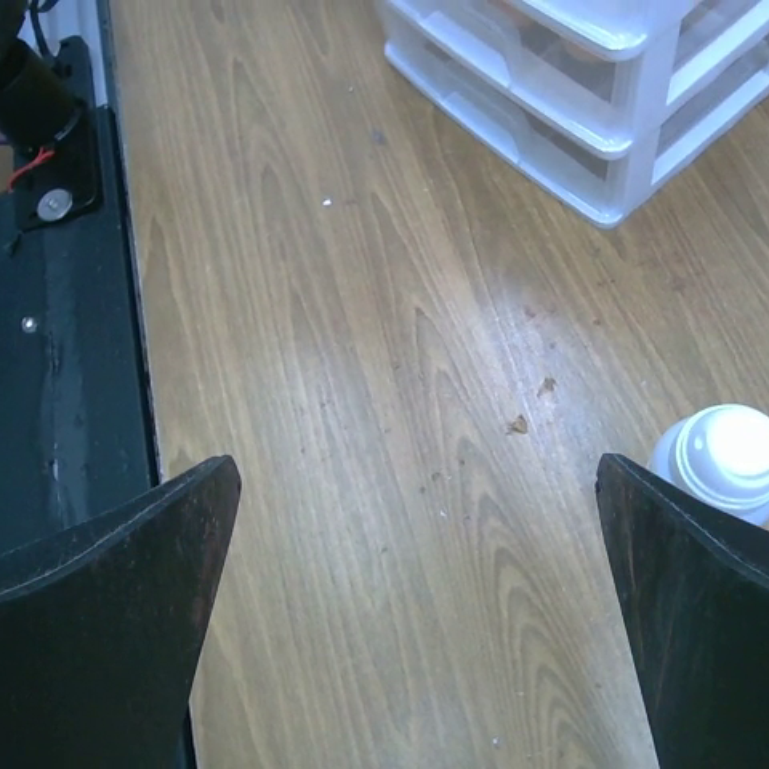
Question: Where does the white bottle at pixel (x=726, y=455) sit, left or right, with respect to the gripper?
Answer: right

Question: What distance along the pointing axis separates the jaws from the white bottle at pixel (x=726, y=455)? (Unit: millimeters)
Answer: 22

